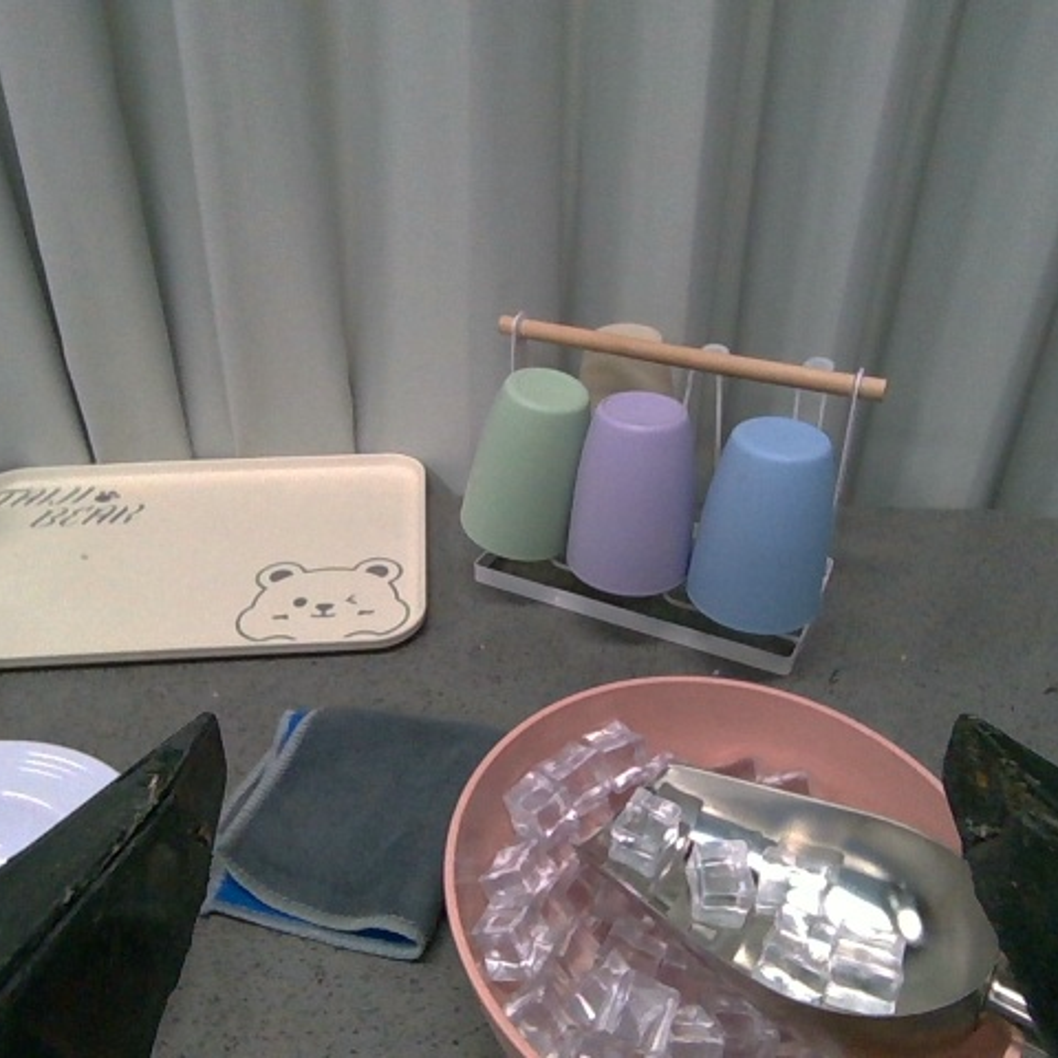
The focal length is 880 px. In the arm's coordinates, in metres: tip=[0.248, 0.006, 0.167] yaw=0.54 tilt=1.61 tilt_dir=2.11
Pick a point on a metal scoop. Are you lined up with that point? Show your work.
Metal scoop: at (898, 876)
Spot straight below the gripper: below the picture
Error right in the picture ≈ 0.127 m
Error up in the picture ≈ 0.138 m
Picture right, in the arm's axes = (cos(yaw), sin(yaw)) = (cos(0.54), sin(0.54)) = (0.858, 0.514)
Picture up, in the arm's axes = (-sin(yaw), cos(yaw)) = (-0.514, 0.858)
Move = error right * picture right + error up * picture up = 0.127 * (0.858, 0.514) + 0.138 * (-0.514, 0.858) = (0.038, 0.184) m
New position = tip + move = (0.248, 0.006) + (0.038, 0.184) = (0.286, 0.190) m
Distance to move = sqrt(0.038^2 + 0.184^2) = 0.188 m
Lined up (within 0.02 m)? 0.188 >= 0.02, so no
